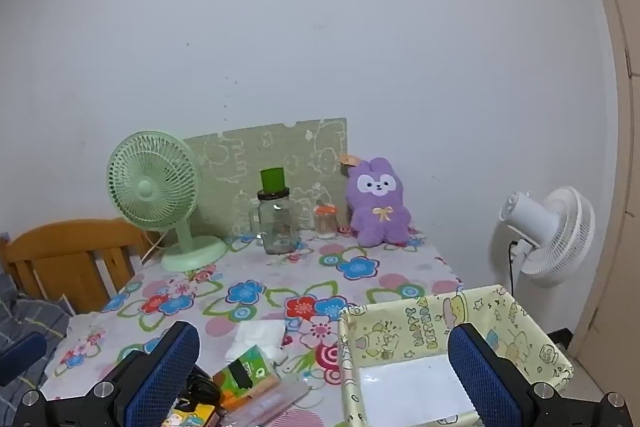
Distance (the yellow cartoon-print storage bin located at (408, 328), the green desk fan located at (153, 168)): 0.52 meters
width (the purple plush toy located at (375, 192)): 0.12 meters
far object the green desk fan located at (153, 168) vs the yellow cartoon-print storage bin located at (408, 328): the green desk fan
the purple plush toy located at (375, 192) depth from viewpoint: 0.66 meters
